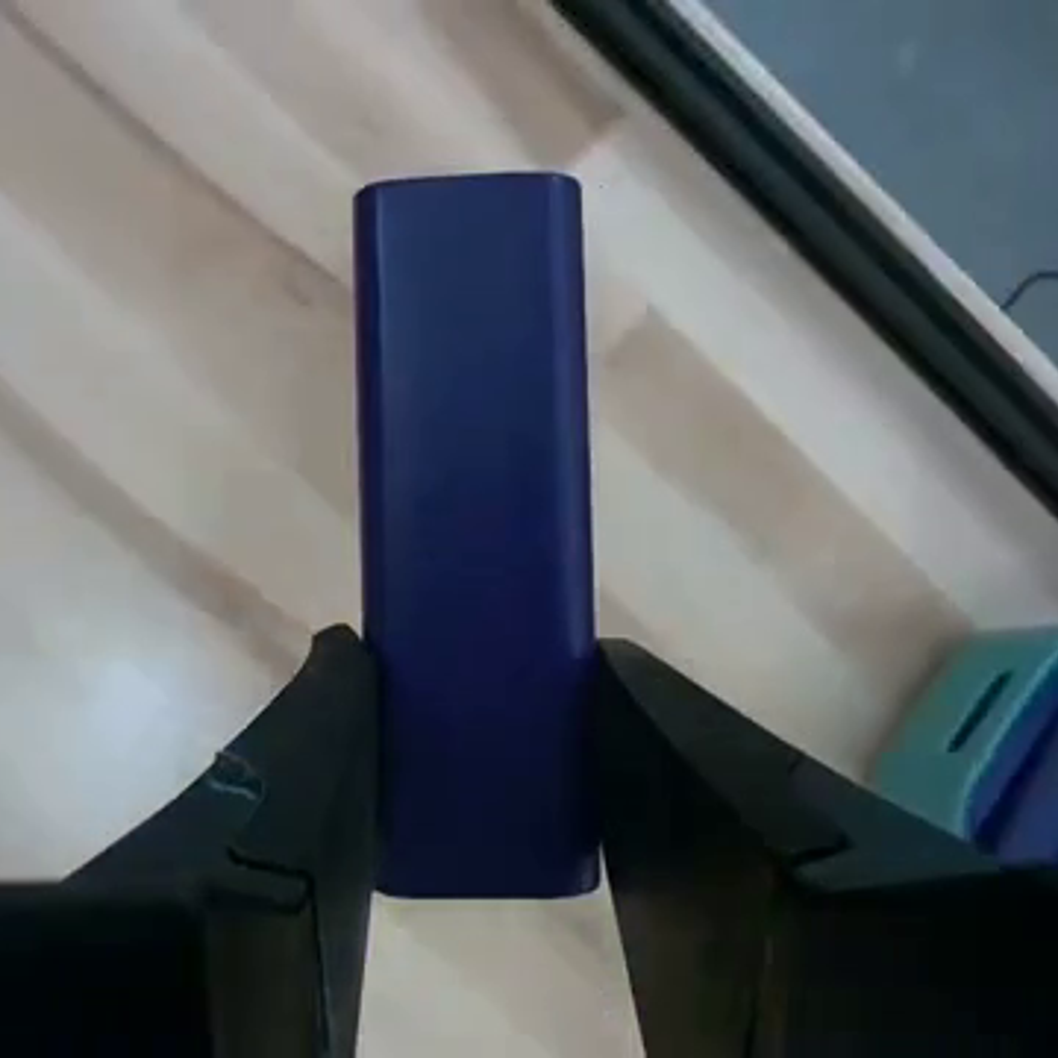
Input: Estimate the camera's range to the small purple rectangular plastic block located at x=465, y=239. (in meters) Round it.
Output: 0.10m
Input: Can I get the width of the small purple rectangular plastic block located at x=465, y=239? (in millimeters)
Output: 24mm
